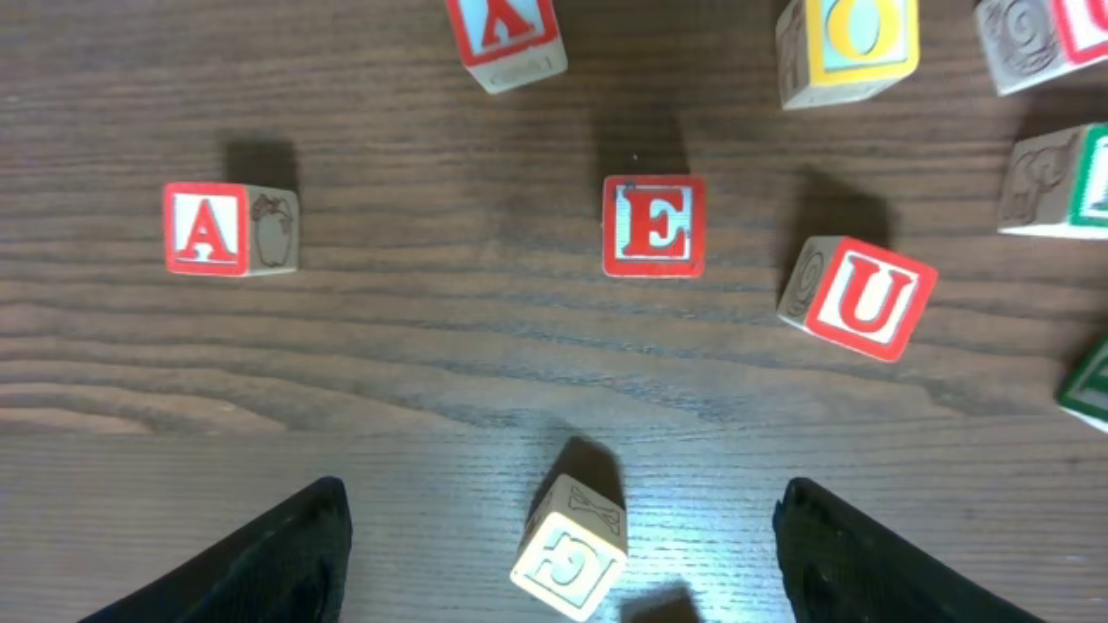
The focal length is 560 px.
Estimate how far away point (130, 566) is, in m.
0.24
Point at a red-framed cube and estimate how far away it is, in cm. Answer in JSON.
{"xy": [655, 205], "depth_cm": 16.7}
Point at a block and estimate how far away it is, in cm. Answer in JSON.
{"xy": [232, 222], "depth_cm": 18.2}
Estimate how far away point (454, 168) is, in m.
0.20
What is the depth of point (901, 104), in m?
0.18
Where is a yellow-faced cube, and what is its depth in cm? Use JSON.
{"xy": [849, 40], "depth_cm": 15.6}
